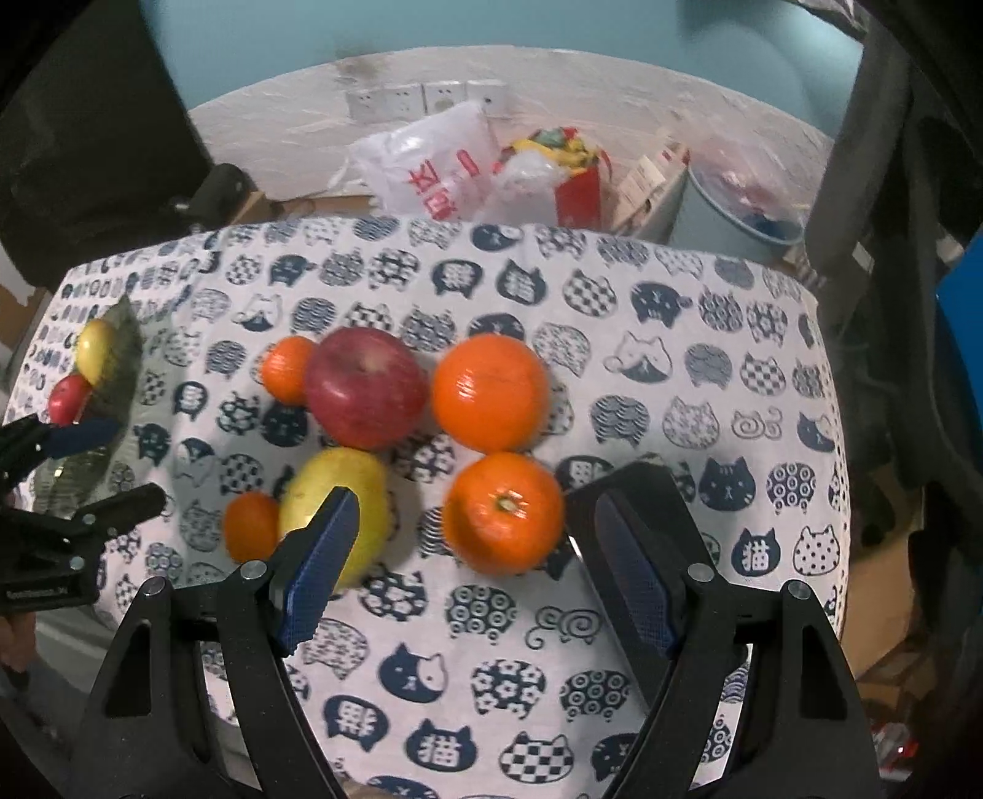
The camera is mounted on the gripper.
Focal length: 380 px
Query: In the camera's frame, what displacement brings the orange at [503, 506] to where the white plastic bag at [431, 168] is? Give left/right, up/down and forward/back. Use cm.
Result: left 9.0 cm; up 45.8 cm; forward 41.5 cm
Query: in terms of distance from the camera, is the red fruit at [367, 389] farther or closer than the white plastic bag at [431, 168]?
Result: closer
Query: Is the red fruit at [367, 389] more than 4 cm wide? (Y/N)
Result: Y
Query: With an aperture of 3 cm, is the gripper too narrow for the orange at [503, 506]? (Y/N)
Result: Y
